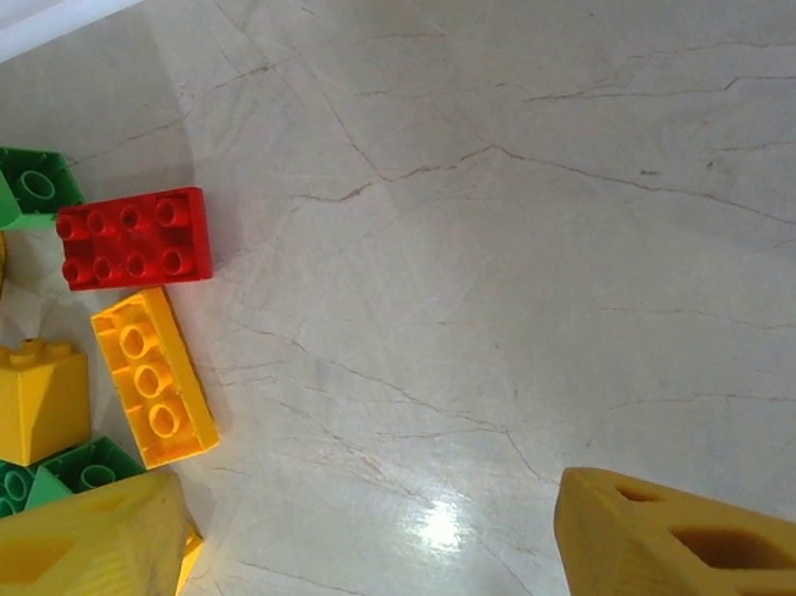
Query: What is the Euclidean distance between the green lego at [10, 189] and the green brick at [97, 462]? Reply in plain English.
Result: Straight line: 0.114 metres.
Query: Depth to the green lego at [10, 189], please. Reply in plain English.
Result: It's about 0.205 metres away.
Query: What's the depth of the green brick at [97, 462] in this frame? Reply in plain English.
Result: Looks like 0.235 metres.
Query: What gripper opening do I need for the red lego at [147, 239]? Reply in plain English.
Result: About 0.031 metres across.
